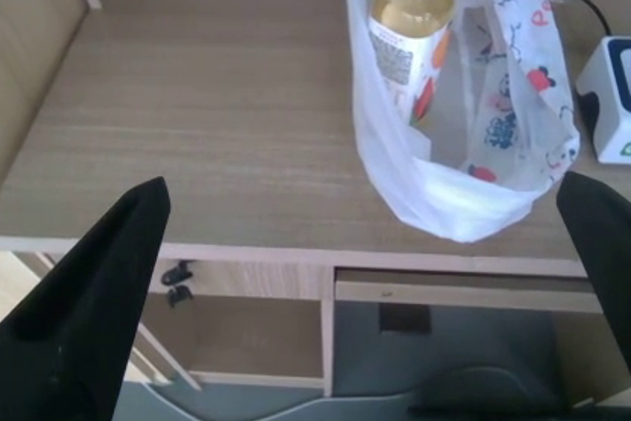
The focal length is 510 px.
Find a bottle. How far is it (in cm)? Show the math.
Pixel: (411, 14)
Endpoints: (370, 20), (449, 35)
Apparent size = sqrt((449 - 370)**2 + (35 - 20)**2) = 80 px
True size ~ 6.6 cm
Distance from the camera = focal length * true size / apparent size = 510 * 6.6 / 80 = 42.1 cm
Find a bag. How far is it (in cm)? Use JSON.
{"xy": [461, 187], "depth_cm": 35.8}
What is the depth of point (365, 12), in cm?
43.5
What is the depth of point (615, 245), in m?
0.104
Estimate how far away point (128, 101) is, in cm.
53.1
